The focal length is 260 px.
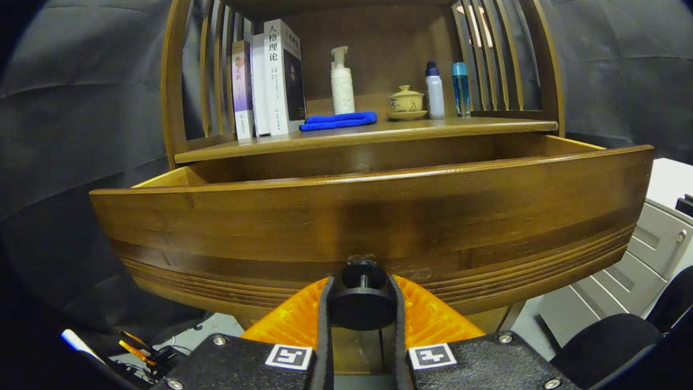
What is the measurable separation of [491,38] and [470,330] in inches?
20.44

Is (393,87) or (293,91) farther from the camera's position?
(393,87)

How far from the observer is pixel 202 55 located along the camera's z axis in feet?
1.100

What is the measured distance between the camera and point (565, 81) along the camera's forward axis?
2.276 ft

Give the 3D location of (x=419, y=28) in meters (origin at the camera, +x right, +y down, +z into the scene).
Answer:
(0.179, -0.475, 0.503)

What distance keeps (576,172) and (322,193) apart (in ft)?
0.565

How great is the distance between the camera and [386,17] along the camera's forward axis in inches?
19.61

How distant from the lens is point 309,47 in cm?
54.5

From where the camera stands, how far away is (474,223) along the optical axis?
0.473 feet

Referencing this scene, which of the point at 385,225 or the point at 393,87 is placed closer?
the point at 385,225

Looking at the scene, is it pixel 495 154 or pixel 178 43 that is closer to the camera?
pixel 178 43

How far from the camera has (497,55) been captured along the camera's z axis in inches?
13.56

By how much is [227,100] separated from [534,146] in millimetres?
547

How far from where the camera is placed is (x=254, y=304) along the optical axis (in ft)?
0.593

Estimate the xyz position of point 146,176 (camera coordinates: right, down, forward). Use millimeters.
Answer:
(-746, -58, 747)

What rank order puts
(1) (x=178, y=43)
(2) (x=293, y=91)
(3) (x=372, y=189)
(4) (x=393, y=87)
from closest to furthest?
(3) (x=372, y=189) < (1) (x=178, y=43) < (2) (x=293, y=91) < (4) (x=393, y=87)

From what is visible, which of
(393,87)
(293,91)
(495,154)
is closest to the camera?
(495,154)

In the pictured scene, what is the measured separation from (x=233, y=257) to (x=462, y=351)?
15.7cm

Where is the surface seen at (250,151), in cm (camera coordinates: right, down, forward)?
(-11.6, -5.8, 29.4)

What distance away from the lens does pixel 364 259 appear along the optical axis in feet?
0.516

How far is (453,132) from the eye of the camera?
26.2 centimetres

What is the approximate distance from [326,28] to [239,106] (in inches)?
12.78

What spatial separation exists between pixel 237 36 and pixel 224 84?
0.495 feet
